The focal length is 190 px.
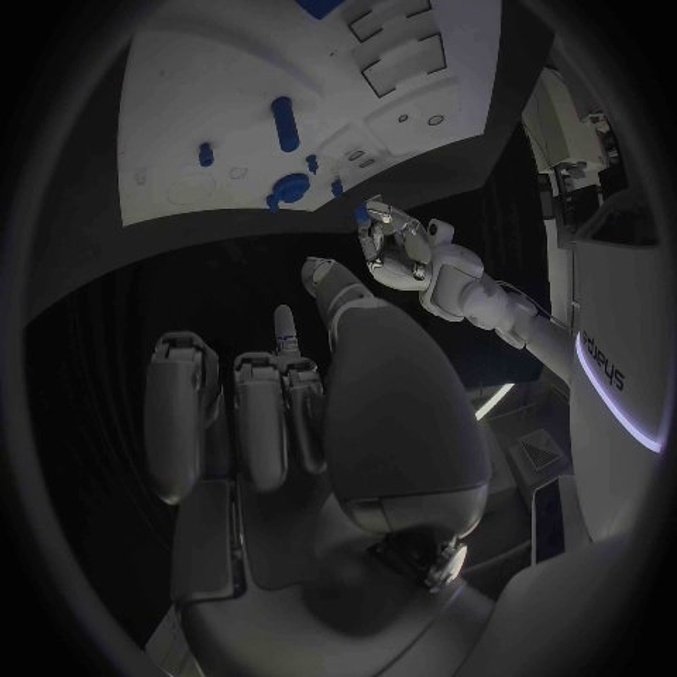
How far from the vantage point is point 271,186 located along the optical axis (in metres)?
0.257

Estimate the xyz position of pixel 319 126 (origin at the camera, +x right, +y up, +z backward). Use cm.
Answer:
(-1.5, 18.7, -16.1)

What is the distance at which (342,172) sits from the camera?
0.922 feet

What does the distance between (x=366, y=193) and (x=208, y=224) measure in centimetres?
36.1

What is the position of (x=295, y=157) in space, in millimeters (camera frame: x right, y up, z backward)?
(-49, 190, -205)

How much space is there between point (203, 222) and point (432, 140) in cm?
39.8

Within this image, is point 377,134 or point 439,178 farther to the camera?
point 439,178

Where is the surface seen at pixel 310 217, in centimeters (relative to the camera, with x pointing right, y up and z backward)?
(-6.0, 26.7, -48.9)

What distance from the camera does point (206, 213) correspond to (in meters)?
0.248

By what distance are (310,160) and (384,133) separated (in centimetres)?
10.2

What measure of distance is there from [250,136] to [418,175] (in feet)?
1.251

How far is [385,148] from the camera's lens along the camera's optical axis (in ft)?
0.744

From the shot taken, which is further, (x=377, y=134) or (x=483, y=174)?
(x=483, y=174)

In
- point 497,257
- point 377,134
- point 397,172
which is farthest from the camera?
point 497,257

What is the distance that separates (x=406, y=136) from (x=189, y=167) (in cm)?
27.4

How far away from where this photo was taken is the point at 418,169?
32.7 cm

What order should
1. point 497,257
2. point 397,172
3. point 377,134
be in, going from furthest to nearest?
point 497,257 → point 397,172 → point 377,134

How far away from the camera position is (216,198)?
0.220 metres

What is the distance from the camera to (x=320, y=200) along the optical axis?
38.5 cm

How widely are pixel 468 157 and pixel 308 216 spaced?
41.0 centimetres

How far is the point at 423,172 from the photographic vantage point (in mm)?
341

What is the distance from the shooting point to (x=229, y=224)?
1.086ft

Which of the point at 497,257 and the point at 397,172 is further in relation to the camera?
the point at 497,257
